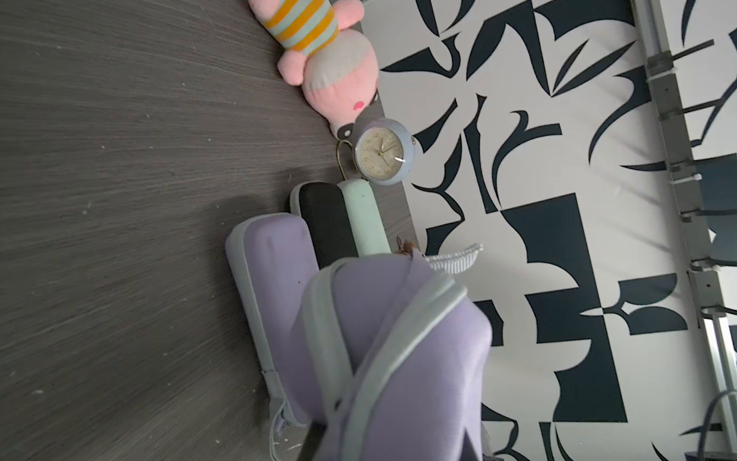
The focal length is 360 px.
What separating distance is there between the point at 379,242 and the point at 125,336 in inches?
11.92

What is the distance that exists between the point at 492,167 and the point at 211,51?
0.527 meters

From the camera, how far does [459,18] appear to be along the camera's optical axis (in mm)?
680

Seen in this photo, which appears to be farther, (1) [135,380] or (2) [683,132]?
(2) [683,132]

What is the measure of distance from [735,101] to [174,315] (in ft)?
2.535

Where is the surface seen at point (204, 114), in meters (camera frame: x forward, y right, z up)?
(0.334, -0.148, 0.099)

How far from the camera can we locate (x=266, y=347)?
305mm

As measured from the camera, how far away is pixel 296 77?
1.421ft

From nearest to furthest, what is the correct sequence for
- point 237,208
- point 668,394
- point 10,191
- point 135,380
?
point 10,191 < point 135,380 < point 237,208 < point 668,394

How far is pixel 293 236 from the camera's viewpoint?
33.0 cm

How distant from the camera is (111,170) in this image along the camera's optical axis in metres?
0.255

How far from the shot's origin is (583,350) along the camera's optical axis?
686mm

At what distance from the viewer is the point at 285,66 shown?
428 millimetres

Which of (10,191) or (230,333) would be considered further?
(230,333)

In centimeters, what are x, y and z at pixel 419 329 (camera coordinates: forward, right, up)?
(7.6, 1.1, -1.9)

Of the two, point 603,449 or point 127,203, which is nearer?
point 127,203

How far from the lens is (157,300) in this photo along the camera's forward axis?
0.866ft

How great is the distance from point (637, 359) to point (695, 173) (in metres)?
0.321

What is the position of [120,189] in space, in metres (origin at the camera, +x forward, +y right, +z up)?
(0.258, -0.172, 0.027)

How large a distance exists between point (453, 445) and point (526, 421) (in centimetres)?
83.6

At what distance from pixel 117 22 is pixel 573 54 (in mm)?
649

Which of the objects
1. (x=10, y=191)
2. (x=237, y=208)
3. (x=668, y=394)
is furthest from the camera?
(x=668, y=394)

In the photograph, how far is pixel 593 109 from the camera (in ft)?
2.005
